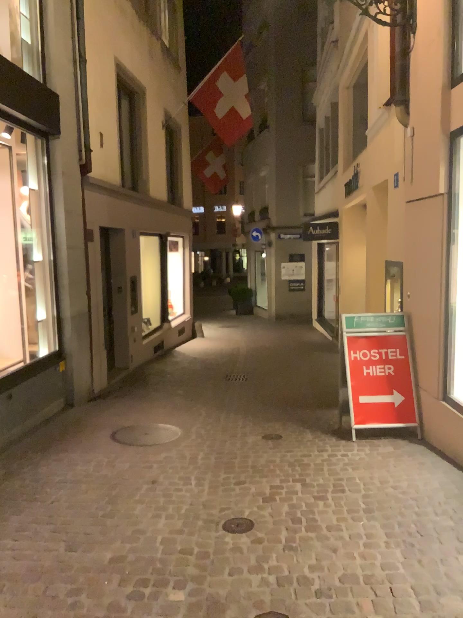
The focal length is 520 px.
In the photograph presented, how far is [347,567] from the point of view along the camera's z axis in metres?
2.73

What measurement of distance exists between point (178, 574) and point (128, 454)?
6.17 ft

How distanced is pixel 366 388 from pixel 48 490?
288cm

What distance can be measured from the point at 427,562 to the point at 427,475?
116 centimetres

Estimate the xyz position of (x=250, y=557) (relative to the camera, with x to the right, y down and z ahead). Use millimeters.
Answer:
(113, 1421, 2881)

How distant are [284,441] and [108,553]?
85.0 inches

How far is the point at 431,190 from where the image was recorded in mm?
4320

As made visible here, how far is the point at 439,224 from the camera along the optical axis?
4320 mm

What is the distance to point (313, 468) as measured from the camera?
4090 millimetres

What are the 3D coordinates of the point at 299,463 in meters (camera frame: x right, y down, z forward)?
(0.56, 1.31, 4.21)

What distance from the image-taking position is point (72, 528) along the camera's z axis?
3.22 metres

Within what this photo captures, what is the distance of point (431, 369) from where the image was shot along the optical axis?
4.52 m

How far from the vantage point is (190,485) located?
386 cm

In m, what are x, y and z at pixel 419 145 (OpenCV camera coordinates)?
(1.60, -1.33, 4.37)

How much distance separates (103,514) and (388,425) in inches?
107

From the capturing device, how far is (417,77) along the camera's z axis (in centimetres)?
429

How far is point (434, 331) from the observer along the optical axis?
177 inches
